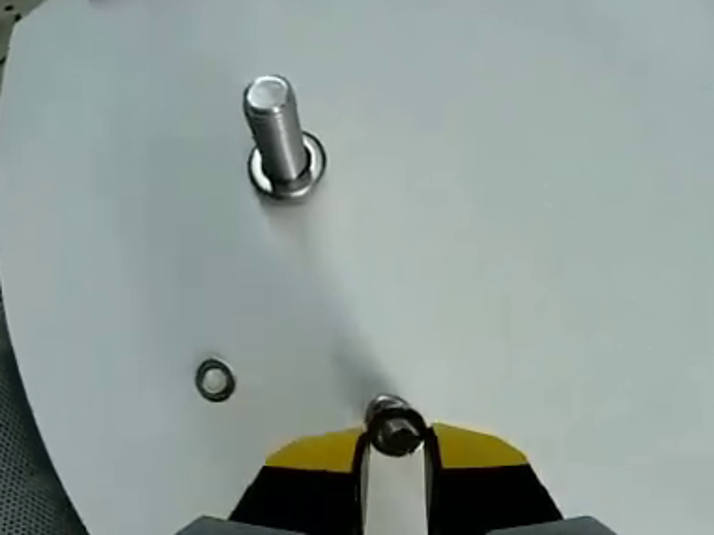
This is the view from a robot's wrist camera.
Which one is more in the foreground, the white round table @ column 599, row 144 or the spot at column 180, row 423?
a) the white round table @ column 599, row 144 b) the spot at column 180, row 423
b
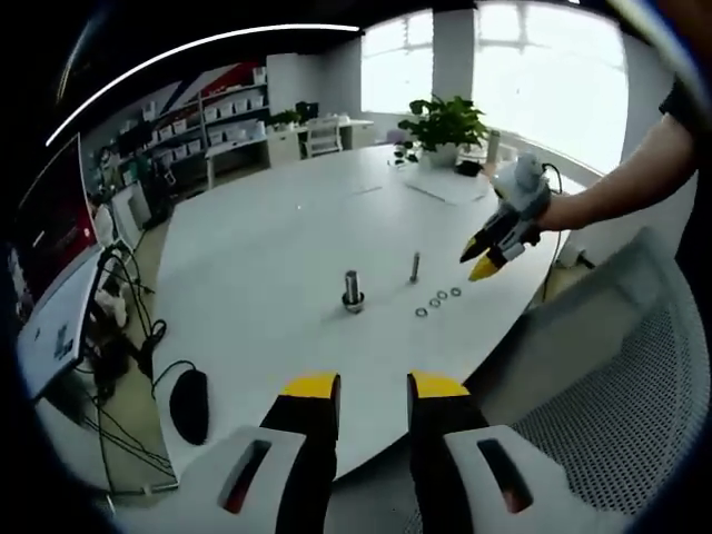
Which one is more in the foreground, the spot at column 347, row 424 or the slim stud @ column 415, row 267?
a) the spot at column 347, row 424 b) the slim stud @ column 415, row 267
a
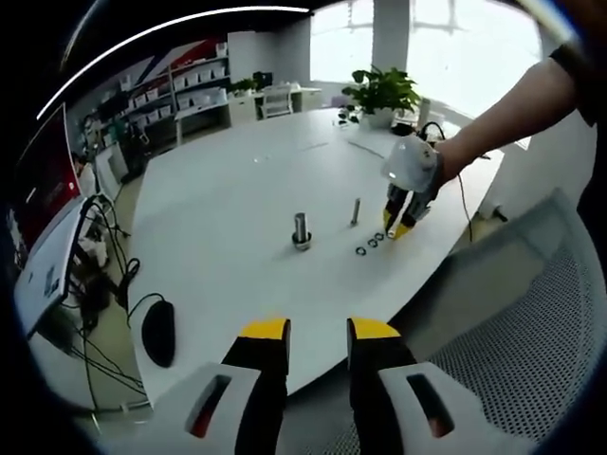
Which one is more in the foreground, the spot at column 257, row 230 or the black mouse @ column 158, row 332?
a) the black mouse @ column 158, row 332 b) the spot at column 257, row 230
a
